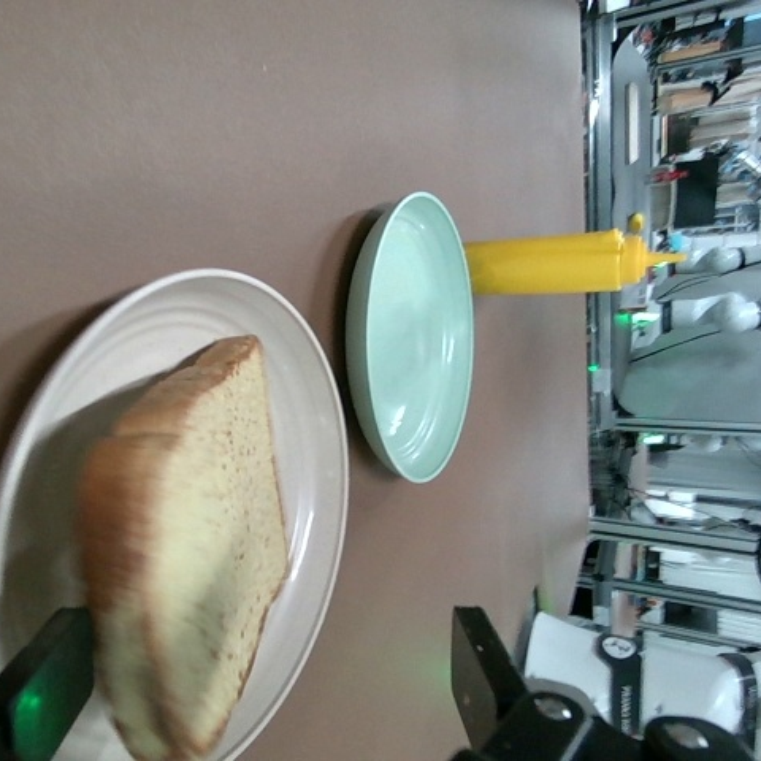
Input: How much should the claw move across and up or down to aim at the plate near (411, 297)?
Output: right 8 centimeters / up 10 centimeters
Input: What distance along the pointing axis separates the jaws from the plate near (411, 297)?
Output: 30 centimeters
